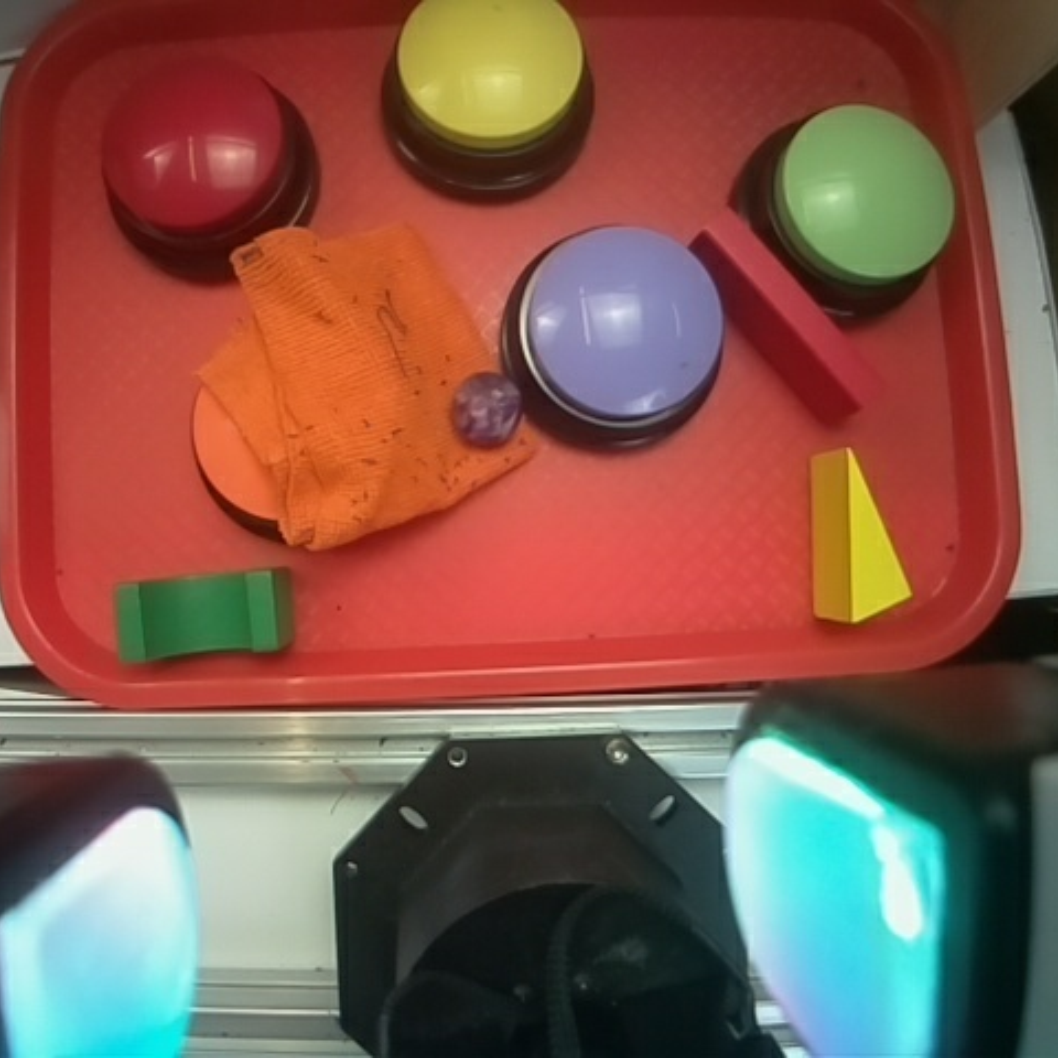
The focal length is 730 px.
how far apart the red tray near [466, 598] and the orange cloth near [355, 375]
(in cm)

9.6 centimeters.

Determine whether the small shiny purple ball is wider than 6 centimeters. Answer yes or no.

No.

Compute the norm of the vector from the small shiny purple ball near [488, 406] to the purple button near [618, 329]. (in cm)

5.4 centimeters.

